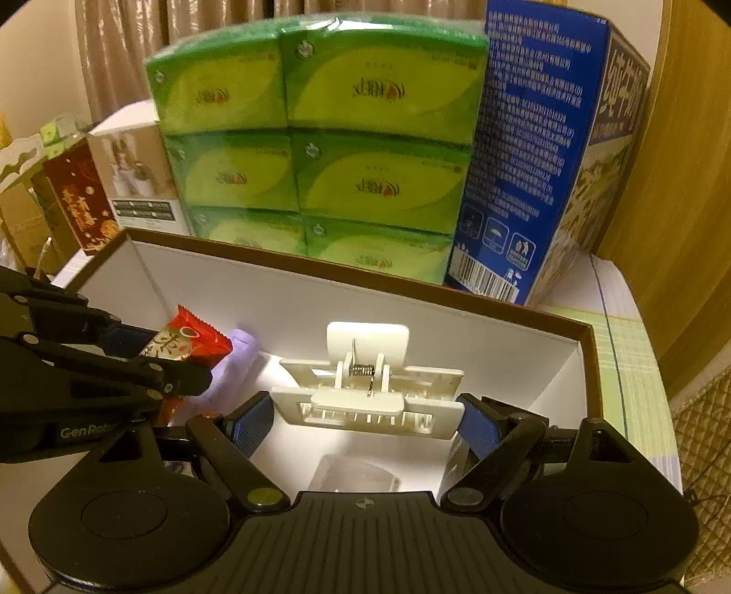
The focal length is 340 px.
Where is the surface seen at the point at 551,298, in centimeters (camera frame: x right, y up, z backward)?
(20.5, 2.0, -33.5)

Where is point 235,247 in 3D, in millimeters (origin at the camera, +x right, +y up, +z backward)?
(-81, 43, -199)

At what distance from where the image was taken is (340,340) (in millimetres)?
129

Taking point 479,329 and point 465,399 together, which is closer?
point 465,399

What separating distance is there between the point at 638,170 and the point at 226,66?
440mm

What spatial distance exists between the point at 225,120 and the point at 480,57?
0.191 metres

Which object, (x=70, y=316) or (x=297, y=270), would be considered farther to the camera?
(x=297, y=270)

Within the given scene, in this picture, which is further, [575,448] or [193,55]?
[193,55]

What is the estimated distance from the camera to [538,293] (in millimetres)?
296

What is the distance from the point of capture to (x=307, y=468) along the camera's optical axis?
8.69 inches

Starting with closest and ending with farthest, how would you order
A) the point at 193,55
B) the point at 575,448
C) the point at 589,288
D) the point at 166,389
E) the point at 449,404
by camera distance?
the point at 575,448 < the point at 449,404 < the point at 166,389 < the point at 193,55 < the point at 589,288

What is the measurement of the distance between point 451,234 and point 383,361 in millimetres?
175

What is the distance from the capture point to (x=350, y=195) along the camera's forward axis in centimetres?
25.8

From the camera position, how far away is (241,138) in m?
0.233

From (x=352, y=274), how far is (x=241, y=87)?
0.167 m

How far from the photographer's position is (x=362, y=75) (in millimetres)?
179

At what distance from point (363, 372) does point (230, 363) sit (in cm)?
15.9

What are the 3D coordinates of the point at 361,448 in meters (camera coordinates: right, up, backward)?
(-0.003, -0.093, -0.231)

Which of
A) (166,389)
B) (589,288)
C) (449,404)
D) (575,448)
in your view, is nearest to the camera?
(575,448)

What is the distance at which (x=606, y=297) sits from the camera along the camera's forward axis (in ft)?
1.112

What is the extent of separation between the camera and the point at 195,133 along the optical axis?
23.2 centimetres

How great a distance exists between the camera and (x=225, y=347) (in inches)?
7.04

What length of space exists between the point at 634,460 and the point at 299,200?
27.8cm
